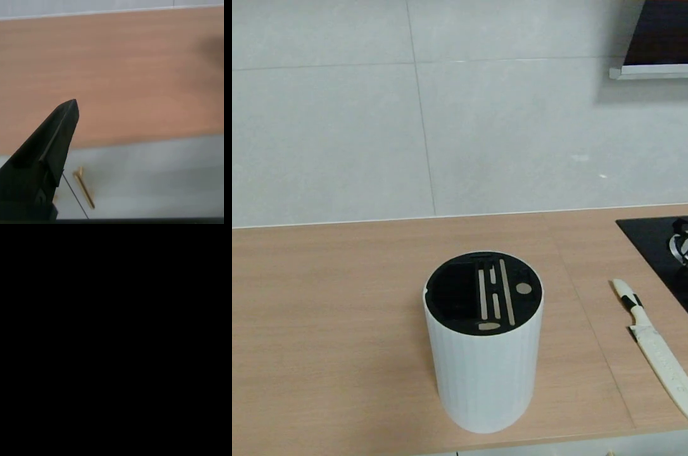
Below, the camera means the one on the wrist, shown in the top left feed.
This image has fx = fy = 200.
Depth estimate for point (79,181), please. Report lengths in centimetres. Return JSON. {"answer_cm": 38.2}
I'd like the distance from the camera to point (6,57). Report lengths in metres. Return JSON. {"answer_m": 0.493}
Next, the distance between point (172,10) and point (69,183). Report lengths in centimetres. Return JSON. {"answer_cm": 62.4}
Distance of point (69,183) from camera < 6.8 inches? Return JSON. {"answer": false}
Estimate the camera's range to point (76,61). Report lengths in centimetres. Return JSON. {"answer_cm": 45.4}
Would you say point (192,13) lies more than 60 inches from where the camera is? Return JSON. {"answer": false}
